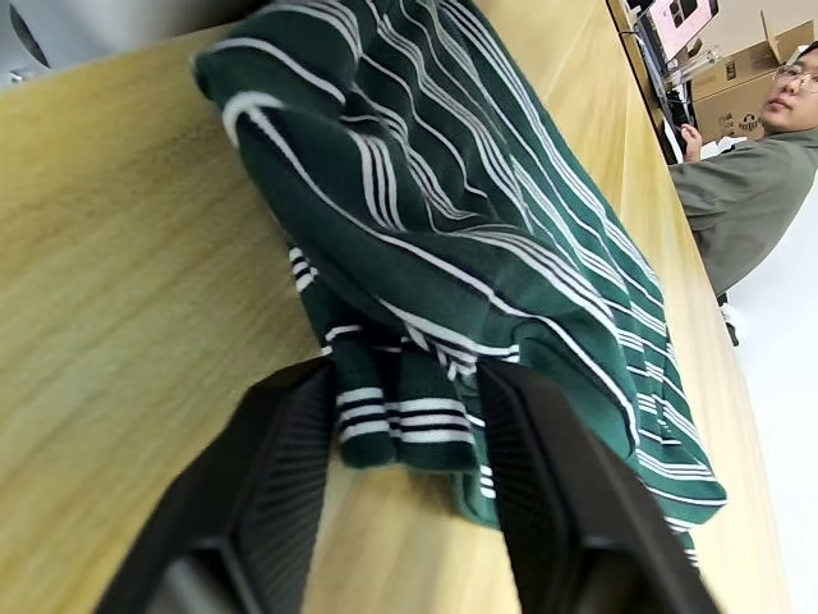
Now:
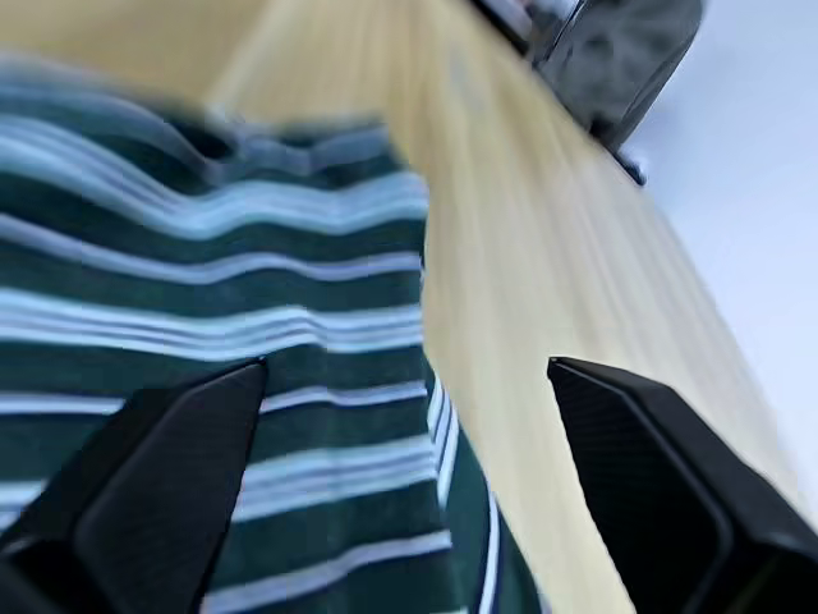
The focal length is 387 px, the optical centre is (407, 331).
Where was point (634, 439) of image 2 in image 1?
on the gripper
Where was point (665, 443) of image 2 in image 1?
on the gripper
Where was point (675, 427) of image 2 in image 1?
on the gripper
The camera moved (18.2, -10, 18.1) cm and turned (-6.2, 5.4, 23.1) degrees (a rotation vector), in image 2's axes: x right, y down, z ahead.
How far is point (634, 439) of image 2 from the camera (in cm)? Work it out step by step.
Match in image 1: it moves with the camera, so can't triangulate
Depth: about 6.6 cm
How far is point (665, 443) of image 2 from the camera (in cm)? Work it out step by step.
Match in image 1: it moves with the camera, so can't triangulate
Depth: about 5.9 cm
